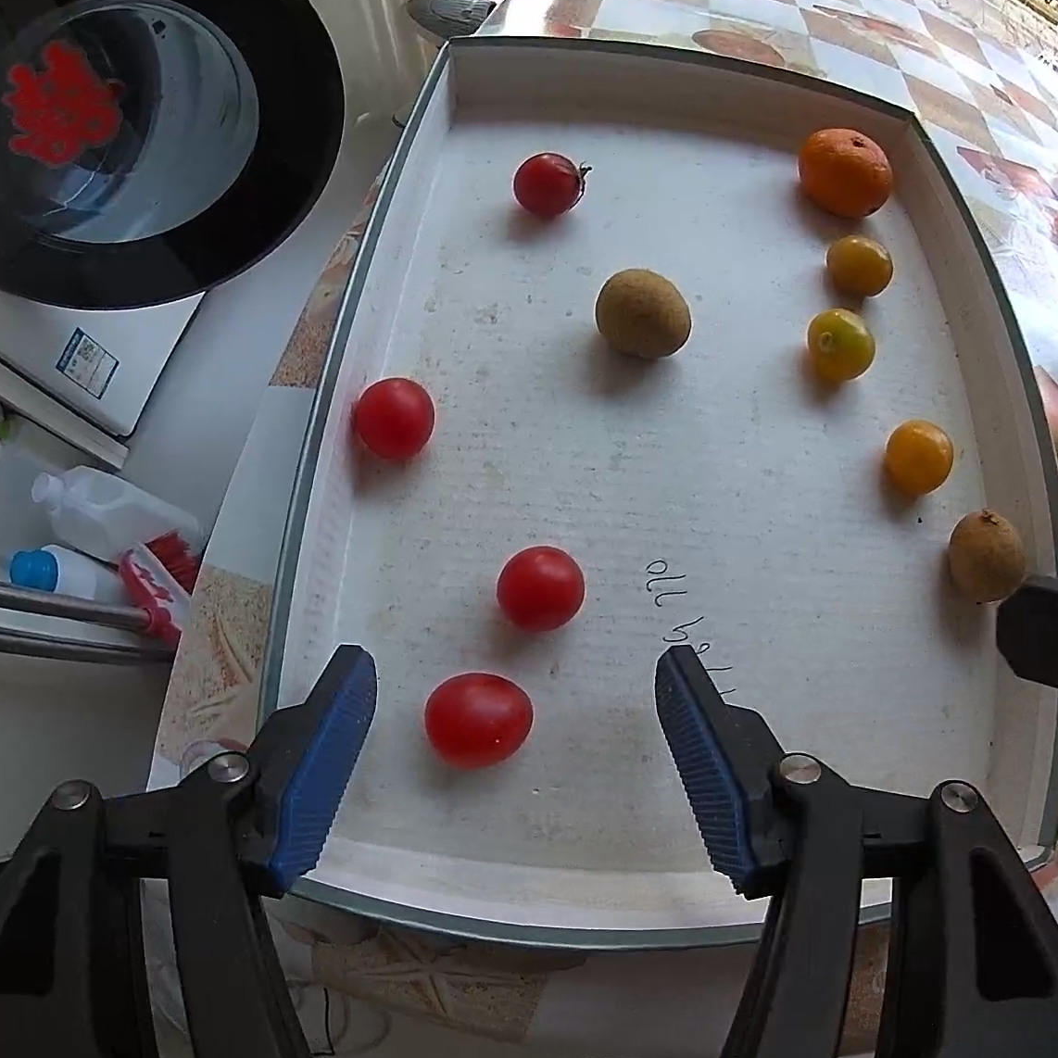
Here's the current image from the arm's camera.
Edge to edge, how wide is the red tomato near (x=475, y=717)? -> 0.024 m.
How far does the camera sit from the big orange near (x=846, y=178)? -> 0.158 m.
